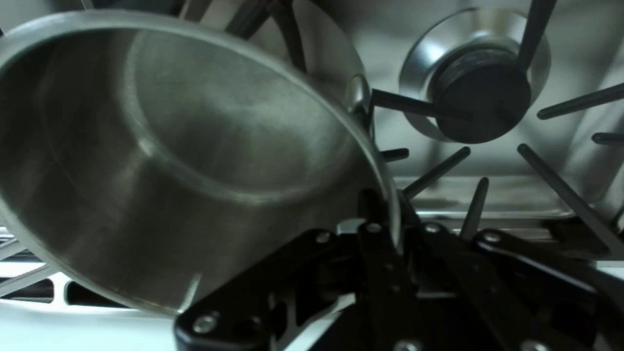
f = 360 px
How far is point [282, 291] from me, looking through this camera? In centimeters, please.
Roughly 9.8 centimeters.

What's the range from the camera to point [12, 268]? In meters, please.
Roughly 0.359 meters.

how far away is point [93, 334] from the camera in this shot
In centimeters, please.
Roughly 38.5 centimeters.

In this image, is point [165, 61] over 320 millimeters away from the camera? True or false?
False.

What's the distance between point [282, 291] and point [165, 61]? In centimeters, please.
Roughly 14.2 centimeters.

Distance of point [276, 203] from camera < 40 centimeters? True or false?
True.

